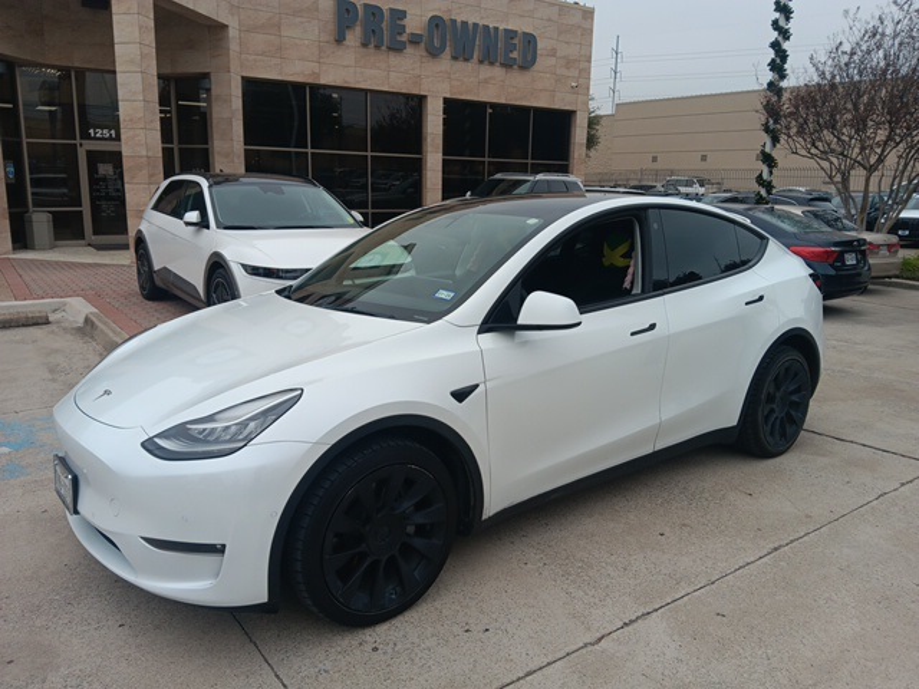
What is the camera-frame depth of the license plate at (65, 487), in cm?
268.0
